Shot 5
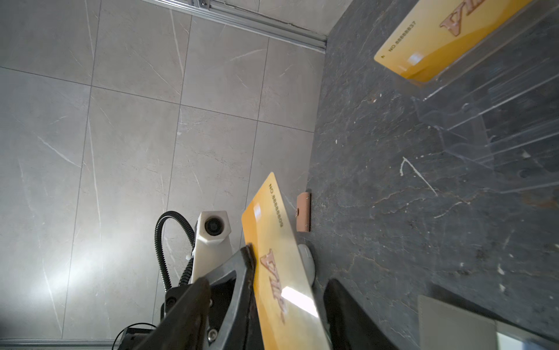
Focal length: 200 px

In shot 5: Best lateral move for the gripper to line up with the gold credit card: right.
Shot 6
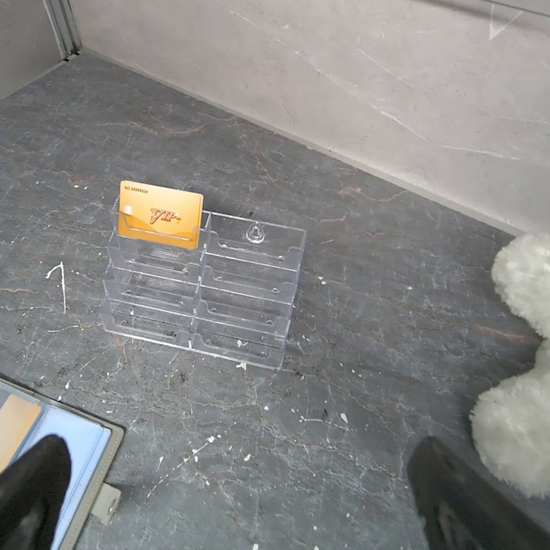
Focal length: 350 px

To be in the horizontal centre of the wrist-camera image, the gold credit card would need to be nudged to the right.
